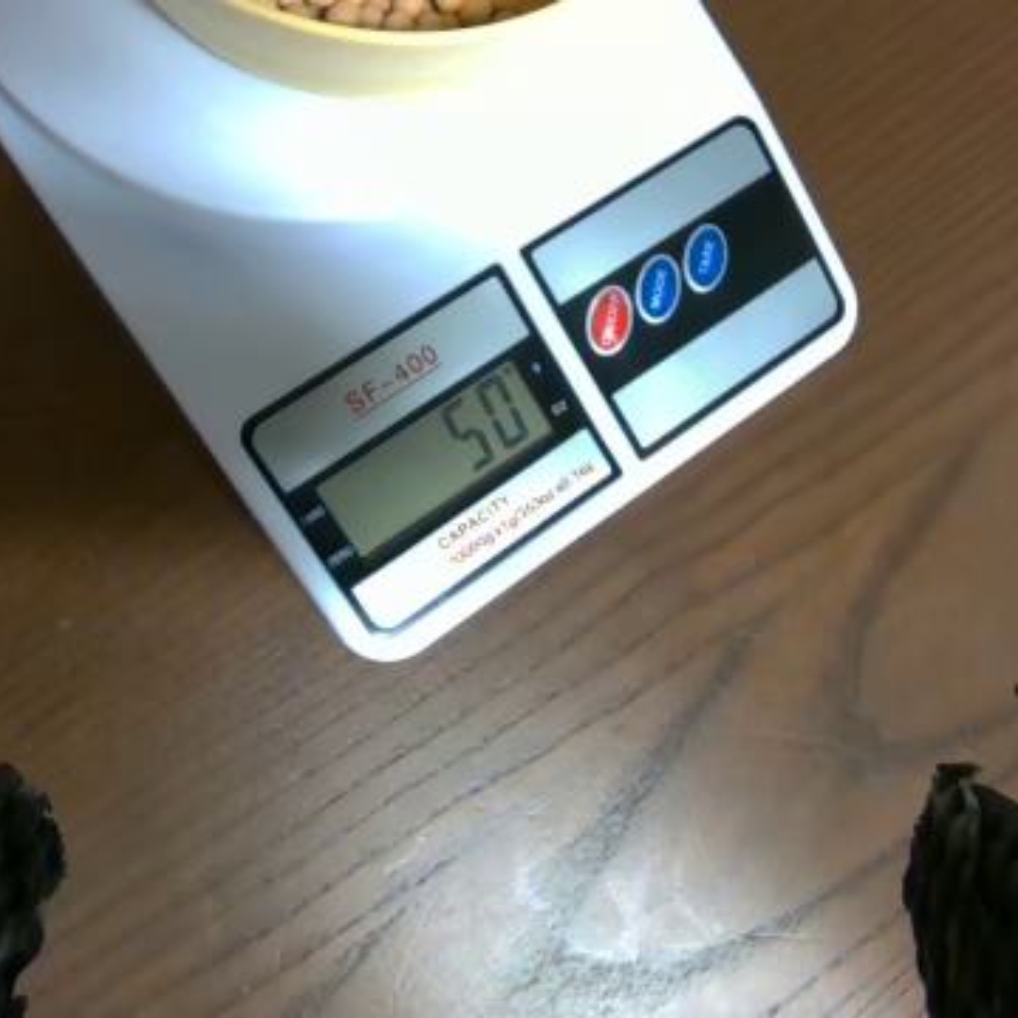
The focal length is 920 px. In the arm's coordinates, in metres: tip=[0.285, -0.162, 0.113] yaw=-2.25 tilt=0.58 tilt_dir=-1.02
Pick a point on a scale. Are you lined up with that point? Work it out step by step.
Scale: at (467, 292)
Spot straight below the gripper: (376, 701)
Gap right in the image ~ 0.014 m
Gap up in the image ~ 0.089 m
Image right, in the arm's axes = (cos(yaw), sin(yaw)) = (cos(-2.25), sin(-2.25)) = (-0.628, -0.778)
Image up, in the arm's axes = (-sin(yaw), cos(yaw)) = (0.778, -0.628)
Move = gap right * image right + gap up * image up = 0.014 * (-0.628, -0.778) + 0.089 * (0.778, -0.628) = (0.060, -0.067) m
New position = tip + move = (0.285, -0.162) + (0.060, -0.067) = (0.345, -0.229) m
Distance to move = sqrt(0.060**2 + (-0.067)**2) = 0.090 m
Lined up (within 0.02 m)? 0.090 >= 0.02, so no
